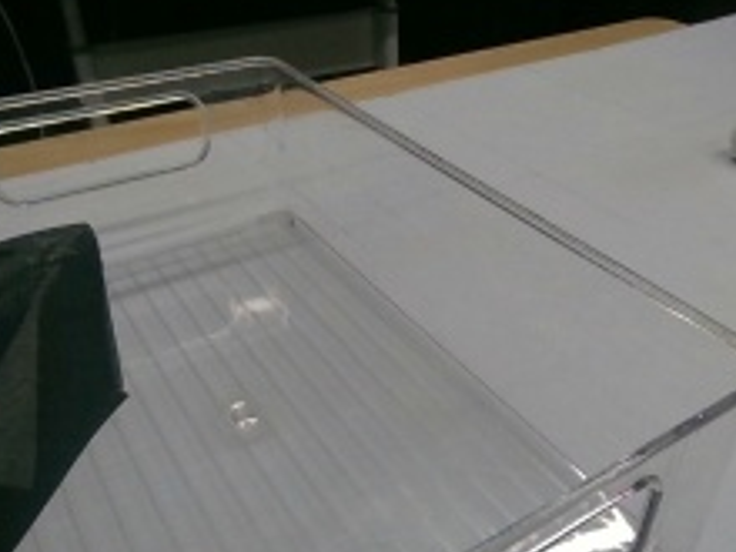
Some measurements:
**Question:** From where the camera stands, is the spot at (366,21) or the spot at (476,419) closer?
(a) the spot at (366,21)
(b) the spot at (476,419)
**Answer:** (b)

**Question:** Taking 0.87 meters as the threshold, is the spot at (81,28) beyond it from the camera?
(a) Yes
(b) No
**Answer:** (a)

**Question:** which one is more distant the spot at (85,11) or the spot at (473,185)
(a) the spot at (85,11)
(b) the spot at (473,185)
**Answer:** (a)

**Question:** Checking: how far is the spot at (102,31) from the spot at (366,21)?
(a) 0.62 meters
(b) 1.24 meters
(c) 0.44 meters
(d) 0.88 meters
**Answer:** (a)

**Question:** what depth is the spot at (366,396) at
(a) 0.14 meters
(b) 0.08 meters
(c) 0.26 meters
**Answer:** (c)

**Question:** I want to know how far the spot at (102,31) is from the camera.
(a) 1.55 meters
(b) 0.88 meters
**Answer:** (a)

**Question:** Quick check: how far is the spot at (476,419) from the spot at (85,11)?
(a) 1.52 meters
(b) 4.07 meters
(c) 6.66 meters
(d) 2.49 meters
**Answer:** (a)

